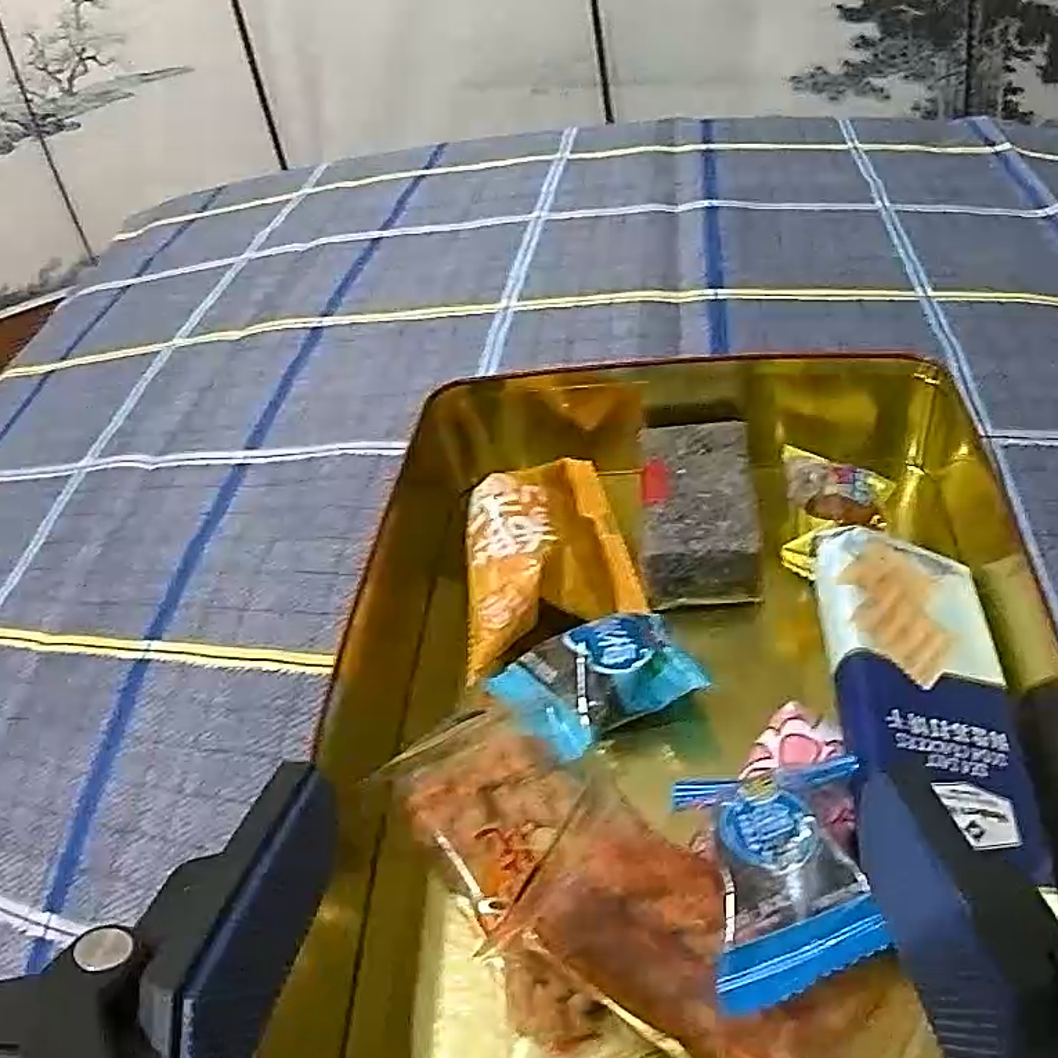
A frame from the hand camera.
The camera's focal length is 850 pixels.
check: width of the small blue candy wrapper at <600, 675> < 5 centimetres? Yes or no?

Yes.

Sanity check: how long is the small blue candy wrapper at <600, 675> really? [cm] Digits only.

4.6

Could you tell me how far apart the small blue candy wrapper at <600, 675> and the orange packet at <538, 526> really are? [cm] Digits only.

4.9

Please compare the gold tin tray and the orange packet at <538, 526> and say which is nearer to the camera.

gold tin tray

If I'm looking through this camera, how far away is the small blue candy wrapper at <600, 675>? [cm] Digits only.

22.4

